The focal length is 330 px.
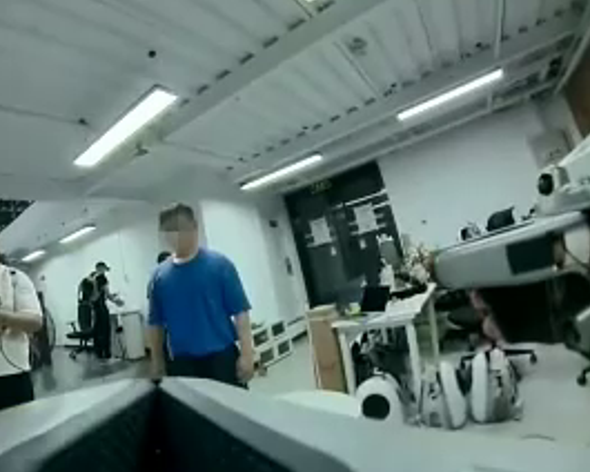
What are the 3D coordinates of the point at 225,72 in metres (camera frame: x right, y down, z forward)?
(-0.462, -1.280, 2.457)

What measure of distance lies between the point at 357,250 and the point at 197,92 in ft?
10.910

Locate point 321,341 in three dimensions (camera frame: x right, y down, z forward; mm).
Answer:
(219, 774, 2601)

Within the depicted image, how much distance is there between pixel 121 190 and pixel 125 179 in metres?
0.227

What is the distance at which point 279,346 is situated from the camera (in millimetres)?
4523

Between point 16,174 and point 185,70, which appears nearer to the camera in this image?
point 185,70

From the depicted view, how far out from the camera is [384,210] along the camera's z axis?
5.009m

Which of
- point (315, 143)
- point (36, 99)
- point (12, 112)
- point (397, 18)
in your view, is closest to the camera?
point (12, 112)

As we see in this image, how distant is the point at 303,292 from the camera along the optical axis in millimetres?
5378

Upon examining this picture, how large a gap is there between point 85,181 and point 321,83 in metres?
2.820

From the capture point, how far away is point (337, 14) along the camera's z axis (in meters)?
2.088

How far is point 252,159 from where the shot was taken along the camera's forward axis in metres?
4.434

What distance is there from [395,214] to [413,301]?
7.814 ft

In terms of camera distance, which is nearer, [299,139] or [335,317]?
[335,317]

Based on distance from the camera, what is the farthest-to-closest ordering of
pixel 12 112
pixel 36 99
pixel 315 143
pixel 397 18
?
pixel 315 143
pixel 397 18
pixel 36 99
pixel 12 112

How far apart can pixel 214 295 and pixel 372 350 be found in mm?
1976

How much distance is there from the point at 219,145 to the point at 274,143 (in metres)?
0.762

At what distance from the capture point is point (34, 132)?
2.194 meters

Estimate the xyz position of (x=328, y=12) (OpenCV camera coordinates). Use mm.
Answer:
(326, -1455, 2103)

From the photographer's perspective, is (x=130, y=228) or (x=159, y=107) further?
(x=130, y=228)

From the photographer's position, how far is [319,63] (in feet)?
9.149

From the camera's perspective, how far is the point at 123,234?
4.339 meters

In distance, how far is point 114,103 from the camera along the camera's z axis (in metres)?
2.292
